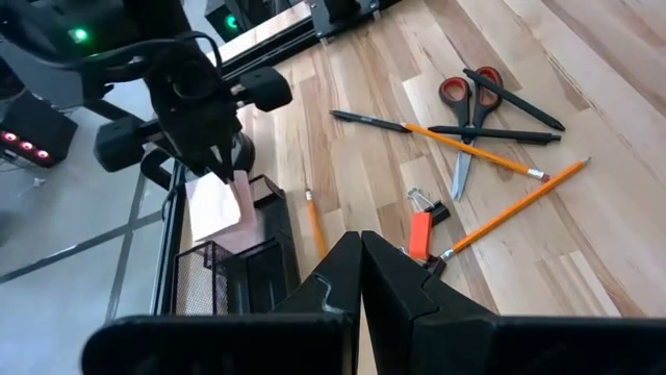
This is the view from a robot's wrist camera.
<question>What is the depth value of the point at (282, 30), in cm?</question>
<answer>69.9 centimetres</answer>
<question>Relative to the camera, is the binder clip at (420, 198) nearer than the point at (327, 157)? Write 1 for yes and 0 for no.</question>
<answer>1</answer>
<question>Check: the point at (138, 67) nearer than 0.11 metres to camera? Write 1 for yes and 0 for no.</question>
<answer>0</answer>
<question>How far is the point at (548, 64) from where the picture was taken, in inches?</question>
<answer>16.7 inches</answer>
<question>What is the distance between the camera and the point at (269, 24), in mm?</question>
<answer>767 millimetres</answer>
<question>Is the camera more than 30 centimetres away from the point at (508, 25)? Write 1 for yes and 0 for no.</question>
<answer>1</answer>
